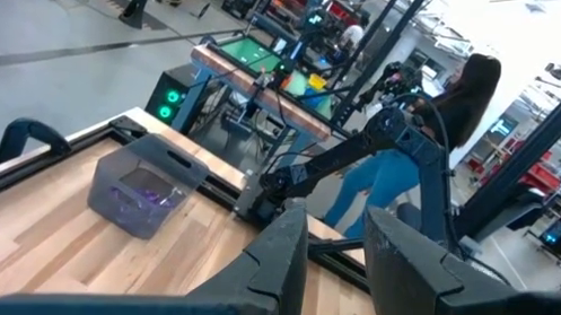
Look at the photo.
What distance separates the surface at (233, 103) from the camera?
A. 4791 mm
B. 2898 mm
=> B.
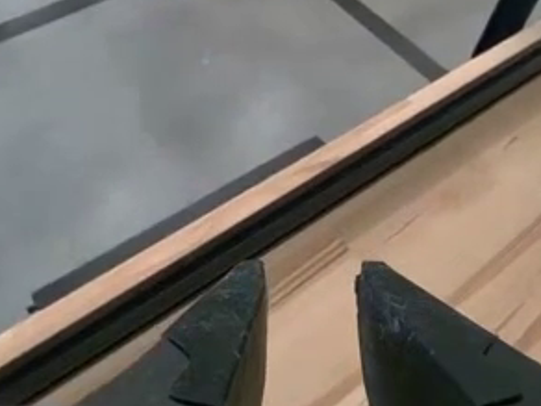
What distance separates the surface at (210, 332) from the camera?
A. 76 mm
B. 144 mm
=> A.
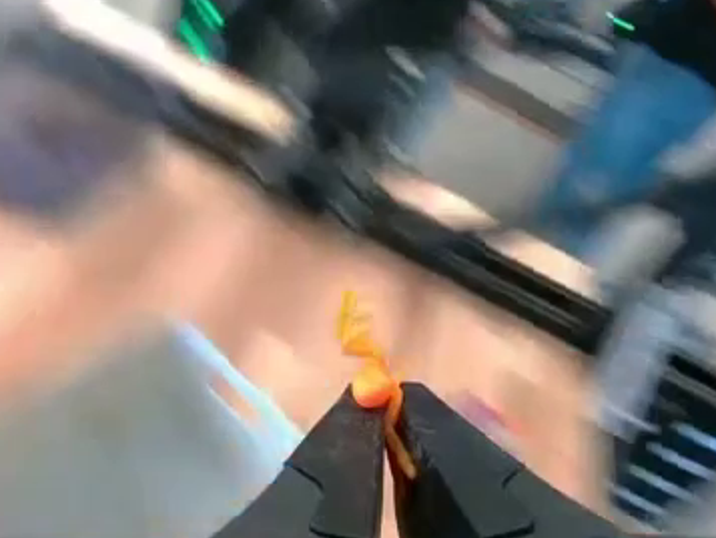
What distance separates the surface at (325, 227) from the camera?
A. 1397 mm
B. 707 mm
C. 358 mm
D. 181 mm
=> B.
